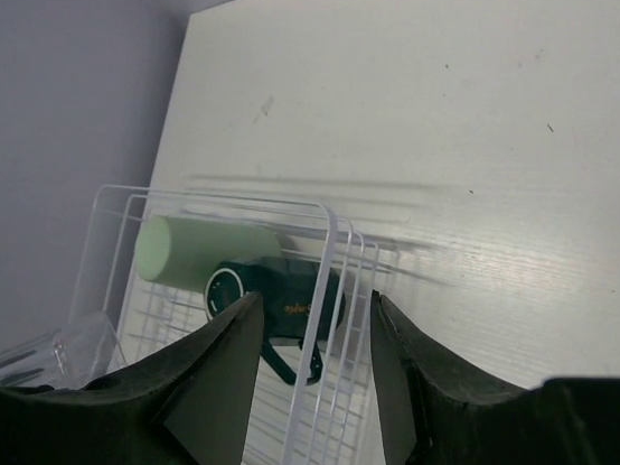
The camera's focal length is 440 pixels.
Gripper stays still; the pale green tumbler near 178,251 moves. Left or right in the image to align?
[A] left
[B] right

B

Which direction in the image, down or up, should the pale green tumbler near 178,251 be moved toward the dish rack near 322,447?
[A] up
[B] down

B

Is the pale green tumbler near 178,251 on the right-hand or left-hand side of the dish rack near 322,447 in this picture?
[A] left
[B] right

A

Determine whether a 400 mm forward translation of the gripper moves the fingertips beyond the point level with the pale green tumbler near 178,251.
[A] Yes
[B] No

A

